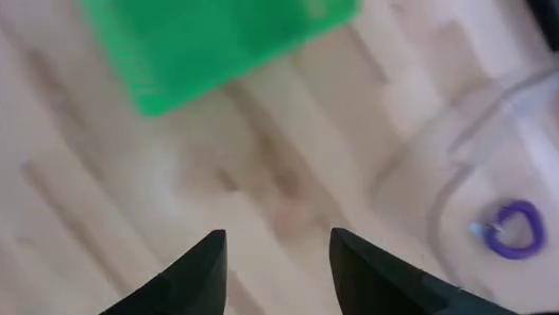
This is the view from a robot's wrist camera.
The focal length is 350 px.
**From the gripper, is the green basket at (184, 43) toward the right or left edge of the image?**
left

**The purple spring keychain at (520, 206) is the target. Which way does the green basket at (184, 43) have to move in the image to reach it, right or left?**
right

**Ignoring left and right, is the green basket at (184, 43) up or down from the purple spring keychain at (520, 206) in the picture?**
up

